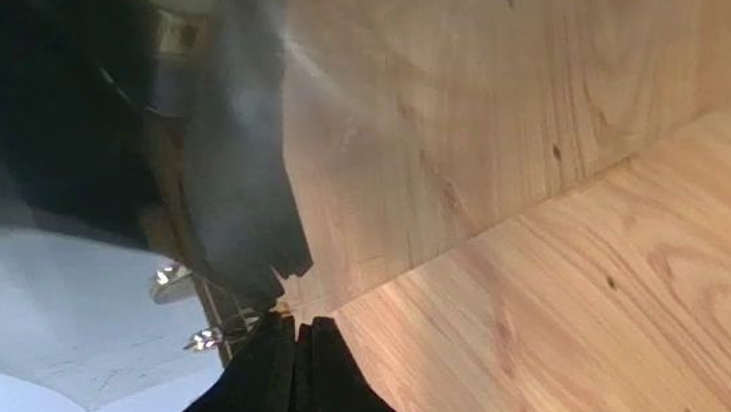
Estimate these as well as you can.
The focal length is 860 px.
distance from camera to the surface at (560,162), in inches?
10.8 in
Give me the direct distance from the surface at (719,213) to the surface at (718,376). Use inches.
1.9 in
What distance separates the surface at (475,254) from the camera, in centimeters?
35.1 cm
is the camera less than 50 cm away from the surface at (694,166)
yes
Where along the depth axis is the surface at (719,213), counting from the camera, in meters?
0.217 m
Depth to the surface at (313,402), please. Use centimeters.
9.8 cm
